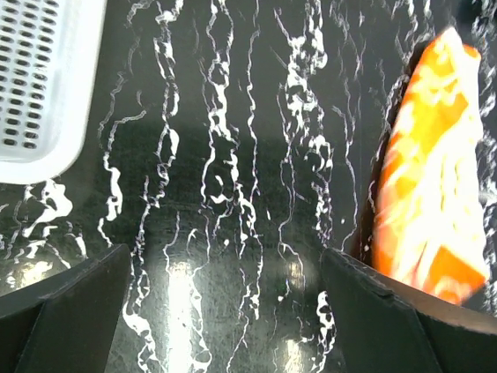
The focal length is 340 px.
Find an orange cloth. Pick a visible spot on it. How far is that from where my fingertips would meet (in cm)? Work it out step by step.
Where the fingertips would meet: pixel (225, 257), depth ≈ 14.9 cm
Orange cloth: pixel (429, 235), depth ≈ 39.8 cm
Ahead = object depth − fingertip depth = 39.8 − 14.9 = 24.9 cm
Right of the fingertips ≈ 23.4 cm
Down from the fingertips ≈ 0.8 cm
Straight-line distance = √(ahead² + right² + down²) = √(24.9² + 23.4² + 0.8²) = 34.2 cm
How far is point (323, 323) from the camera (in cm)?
40.6
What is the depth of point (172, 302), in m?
0.35
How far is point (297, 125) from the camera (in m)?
0.42
